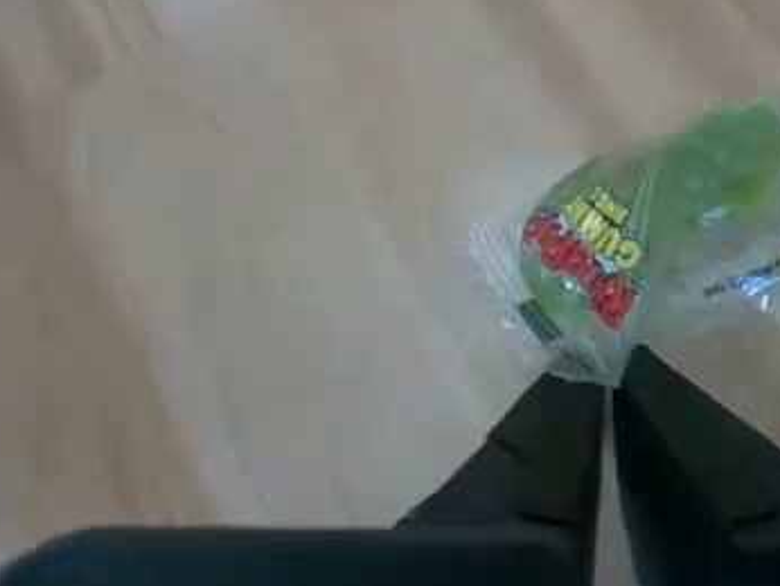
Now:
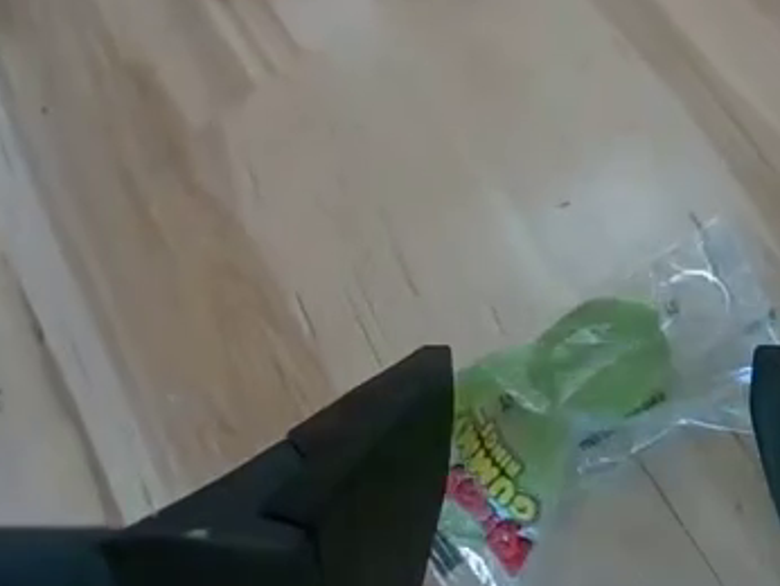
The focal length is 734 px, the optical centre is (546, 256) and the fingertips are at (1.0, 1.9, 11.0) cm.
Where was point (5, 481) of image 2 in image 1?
out of view
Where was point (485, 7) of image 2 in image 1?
[369, 4]
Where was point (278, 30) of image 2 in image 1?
[139, 8]
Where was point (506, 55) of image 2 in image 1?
[386, 49]
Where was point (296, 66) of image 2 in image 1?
[156, 48]
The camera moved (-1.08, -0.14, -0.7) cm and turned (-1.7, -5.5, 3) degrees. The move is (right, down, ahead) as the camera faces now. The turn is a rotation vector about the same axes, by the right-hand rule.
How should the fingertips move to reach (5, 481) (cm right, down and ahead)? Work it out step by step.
Same point in image 1: out of view, so can't triangulate
Depth ≈ 13.3 cm
Right of the camera = (x - centre x) * depth / focal length = (5 - 546) * 13.3 / 734 = -9.8 cm
Down from the camera = (y - centre y) * depth / focal length = (481 - 256) * 13.3 / 734 = 4.1 cm
Offset = (right, down, depth) - fingertips = (-9.8, 4.1, 13.3) - (1.0, 1.9, 11.0) = (-10.8, 2.2, 2.3) cm
Between the fingers? no
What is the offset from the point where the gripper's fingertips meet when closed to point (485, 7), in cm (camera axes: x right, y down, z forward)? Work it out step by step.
Same point in image 1: (369, 4)
Lens distortion: small
With the camera's turn undone = (369, 4) rotated by (1.7, 5.5, -3) degrees = (427, -8)
Disparity in x = 427 - 485 = -58 px
Pixels from centre = 427 - 546 = -119 px
Depth = (focal length * move right - pixels from centre * move ahead) / disparity = (734 * (-1.08) - (-119) * (-0.7)) / (-58) = (-792.72 - 83.3) / (-58) = -876.02 / (-58) = 15.1 cm
Right of the camera = (x - centre x) * depth / focal length = (485 - 546) * 15.1 / 734 = -1.3 cm
Down from the camera = (y - centre y) * depth / focal length = (7 - 256) * 15.1 / 734 = -5.1 cm
Offset = (right, down, depth) - fingertips = (-1.3, -5.1, 15.1) - (1.0, 1.9, 11.0) = (-2.3, -7.0, 4.1) cm
Between the fingers? no
